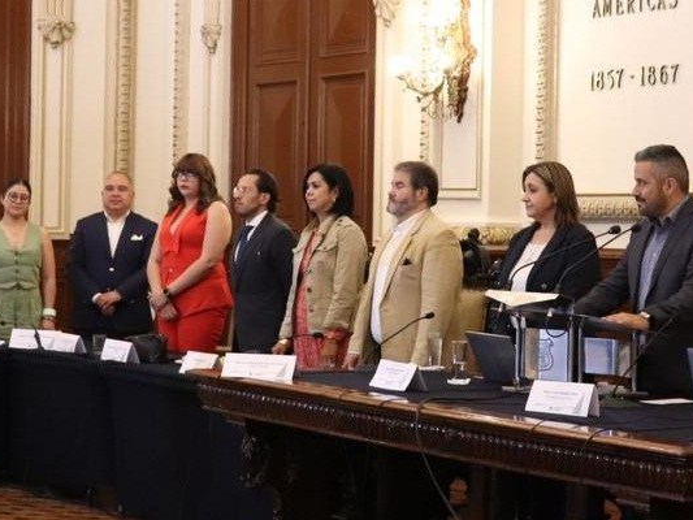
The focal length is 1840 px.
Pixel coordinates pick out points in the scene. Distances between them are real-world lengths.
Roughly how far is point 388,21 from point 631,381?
4.80 meters

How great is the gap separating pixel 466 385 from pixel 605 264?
3.04 meters

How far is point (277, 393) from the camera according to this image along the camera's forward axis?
5441 mm

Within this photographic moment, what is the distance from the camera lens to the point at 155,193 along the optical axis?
37.6 ft

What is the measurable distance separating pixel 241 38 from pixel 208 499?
4759 mm

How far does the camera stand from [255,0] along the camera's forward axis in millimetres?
10776

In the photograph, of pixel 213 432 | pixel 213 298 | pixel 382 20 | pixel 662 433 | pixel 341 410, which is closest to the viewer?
pixel 662 433

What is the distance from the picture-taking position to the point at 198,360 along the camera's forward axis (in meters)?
6.60

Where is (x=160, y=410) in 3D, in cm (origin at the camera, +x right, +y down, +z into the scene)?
(-69, 56, 687)

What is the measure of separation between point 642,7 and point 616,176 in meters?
0.75

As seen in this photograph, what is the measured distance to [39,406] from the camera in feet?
26.0

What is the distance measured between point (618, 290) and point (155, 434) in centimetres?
229

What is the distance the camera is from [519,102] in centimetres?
877

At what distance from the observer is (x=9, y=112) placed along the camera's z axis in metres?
11.3

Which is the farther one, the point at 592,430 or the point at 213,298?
the point at 213,298

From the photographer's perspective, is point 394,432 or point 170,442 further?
point 170,442

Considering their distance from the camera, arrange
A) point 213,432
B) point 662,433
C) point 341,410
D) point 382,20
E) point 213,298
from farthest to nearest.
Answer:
point 382,20, point 213,298, point 213,432, point 341,410, point 662,433

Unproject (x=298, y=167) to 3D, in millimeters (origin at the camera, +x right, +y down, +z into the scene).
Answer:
(-271, -523, 10386)

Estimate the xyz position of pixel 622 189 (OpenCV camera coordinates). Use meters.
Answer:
(1.22, -0.31, 8.12)

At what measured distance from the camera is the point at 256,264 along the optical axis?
7221 mm

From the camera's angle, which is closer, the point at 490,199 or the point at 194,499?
the point at 194,499

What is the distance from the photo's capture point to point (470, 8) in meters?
8.87

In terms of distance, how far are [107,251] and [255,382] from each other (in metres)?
2.84
